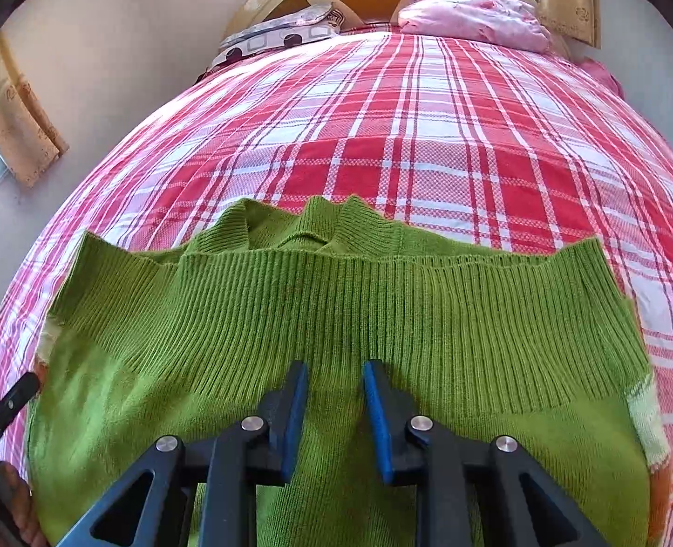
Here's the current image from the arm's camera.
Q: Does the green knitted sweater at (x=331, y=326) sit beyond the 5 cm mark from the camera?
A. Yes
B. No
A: A.
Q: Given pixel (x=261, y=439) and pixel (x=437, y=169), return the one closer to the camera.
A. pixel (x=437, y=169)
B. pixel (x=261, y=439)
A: B.
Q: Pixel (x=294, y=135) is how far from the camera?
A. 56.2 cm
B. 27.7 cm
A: B.
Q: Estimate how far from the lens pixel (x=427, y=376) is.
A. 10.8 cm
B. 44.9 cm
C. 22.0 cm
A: A.
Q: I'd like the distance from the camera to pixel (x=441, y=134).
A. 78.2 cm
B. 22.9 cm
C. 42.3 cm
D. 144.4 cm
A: B.
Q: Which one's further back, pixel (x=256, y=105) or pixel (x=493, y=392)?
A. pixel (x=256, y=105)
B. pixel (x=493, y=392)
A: A.
